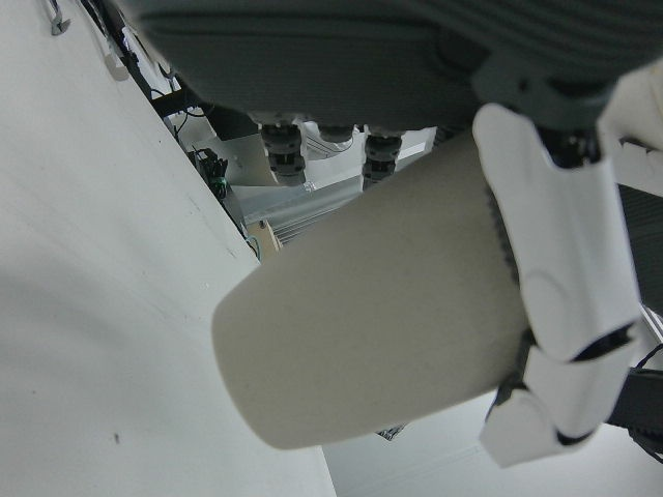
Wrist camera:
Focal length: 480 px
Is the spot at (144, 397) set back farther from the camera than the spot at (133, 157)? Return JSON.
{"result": false}
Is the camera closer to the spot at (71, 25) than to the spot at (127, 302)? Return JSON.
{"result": false}
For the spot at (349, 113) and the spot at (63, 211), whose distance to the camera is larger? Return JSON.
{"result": "spot at (63, 211)"}
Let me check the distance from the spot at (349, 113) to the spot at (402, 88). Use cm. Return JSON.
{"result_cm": 1.2}
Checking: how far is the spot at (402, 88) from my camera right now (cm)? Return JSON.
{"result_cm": 8.2}
